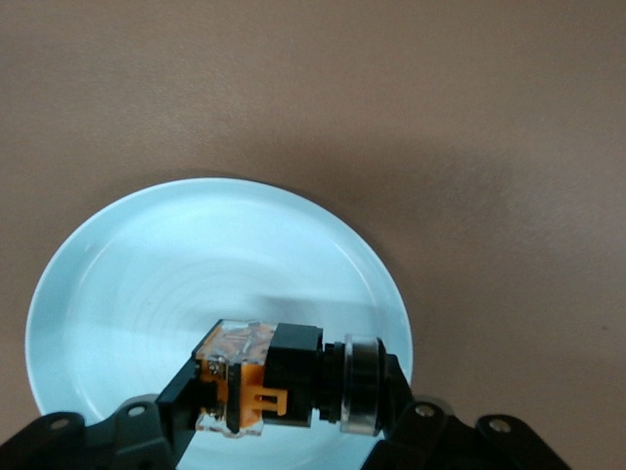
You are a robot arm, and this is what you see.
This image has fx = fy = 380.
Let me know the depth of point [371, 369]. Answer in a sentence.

In camera coordinates, point [371, 369] has a depth of 13.0 centimetres.

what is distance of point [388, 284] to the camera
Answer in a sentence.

From the viewpoint of this photo, point [388, 284] is 17.9 centimetres away.

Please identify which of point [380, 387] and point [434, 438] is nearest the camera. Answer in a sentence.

Between point [434, 438] and point [380, 387], the nearer to the camera turns out to be point [434, 438].

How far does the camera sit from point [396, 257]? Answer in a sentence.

The range from the camera to point [396, 257] is 19.4 centimetres.

